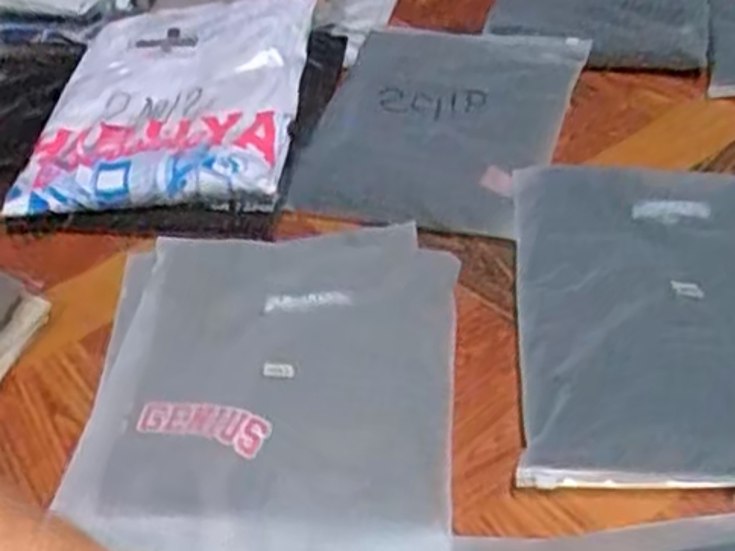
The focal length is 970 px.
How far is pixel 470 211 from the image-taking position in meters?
0.791

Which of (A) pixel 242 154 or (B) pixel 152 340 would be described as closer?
(B) pixel 152 340

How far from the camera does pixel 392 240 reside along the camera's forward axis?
2.474 ft

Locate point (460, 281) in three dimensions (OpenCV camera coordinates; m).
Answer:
(0.071, 0.005, 0.736)

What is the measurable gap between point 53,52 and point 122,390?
55.5 cm

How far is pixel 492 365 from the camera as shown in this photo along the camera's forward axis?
2.219 feet

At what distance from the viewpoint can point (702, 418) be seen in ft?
1.973

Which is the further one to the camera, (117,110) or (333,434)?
(117,110)

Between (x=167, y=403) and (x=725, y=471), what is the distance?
34.4 cm

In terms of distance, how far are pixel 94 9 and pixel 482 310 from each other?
23.63 inches

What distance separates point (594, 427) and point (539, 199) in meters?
0.235

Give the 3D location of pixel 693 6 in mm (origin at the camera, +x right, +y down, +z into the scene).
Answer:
(333, -274, 981)

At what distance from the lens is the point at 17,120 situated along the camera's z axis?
1056 mm

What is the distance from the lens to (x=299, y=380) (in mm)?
628

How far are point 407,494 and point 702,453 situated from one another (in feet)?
0.593

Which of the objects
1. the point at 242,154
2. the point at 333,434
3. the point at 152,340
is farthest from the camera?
the point at 242,154

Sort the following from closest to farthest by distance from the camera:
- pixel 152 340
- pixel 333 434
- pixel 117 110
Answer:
pixel 333 434 < pixel 152 340 < pixel 117 110

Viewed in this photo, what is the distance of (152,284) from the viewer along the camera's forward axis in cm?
71.8

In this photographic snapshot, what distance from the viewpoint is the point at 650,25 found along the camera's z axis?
97.2 cm

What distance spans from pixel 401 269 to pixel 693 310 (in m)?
0.208

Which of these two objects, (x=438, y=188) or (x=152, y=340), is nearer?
(x=152, y=340)

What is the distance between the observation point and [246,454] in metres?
0.589

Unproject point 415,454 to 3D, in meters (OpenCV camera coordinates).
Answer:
(0.028, 0.106, 0.576)
